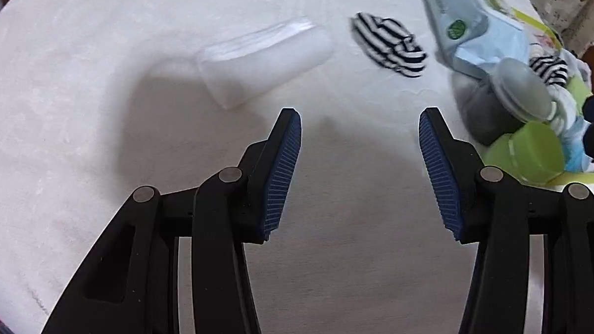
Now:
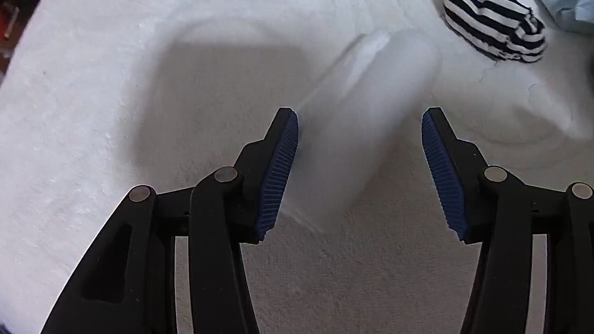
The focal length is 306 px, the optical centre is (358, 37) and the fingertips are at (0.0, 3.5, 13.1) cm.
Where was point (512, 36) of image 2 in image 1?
[392, 50]
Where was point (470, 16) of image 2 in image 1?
[368, 32]
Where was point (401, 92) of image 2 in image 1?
[296, 59]
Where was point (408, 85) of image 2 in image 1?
[302, 57]
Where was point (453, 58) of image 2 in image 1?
[346, 54]
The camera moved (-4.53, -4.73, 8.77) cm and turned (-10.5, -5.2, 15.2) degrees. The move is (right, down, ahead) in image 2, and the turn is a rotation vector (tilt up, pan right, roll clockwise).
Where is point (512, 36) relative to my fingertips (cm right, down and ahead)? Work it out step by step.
Match in image 1: (392, 50)
Lens distortion: too large to triangulate
Estimated depth ≈ 17.0 cm
Right of the camera ≈ 9.4 cm
Down from the camera ≈ 0.0 cm
From the fingertips = (right, down, depth) − fingertips = (9.4, 0.0, 17.0) − (0.0, 3.5, 13.1) = (9.4, -3.5, 3.9) cm
Between the fingers? no
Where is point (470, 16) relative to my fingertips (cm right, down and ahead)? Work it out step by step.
Match in image 1: (368, 32)
Lens distortion: too large to triangulate
Estimated depth ≈ 18.2 cm
Right of the camera ≈ 7.0 cm
Down from the camera ≈ -1.3 cm
From the fingertips = (right, down, depth) − fingertips = (7.0, -1.3, 18.2) − (0.0, 3.5, 13.1) = (7.0, -4.8, 5.1) cm
Between the fingers? no
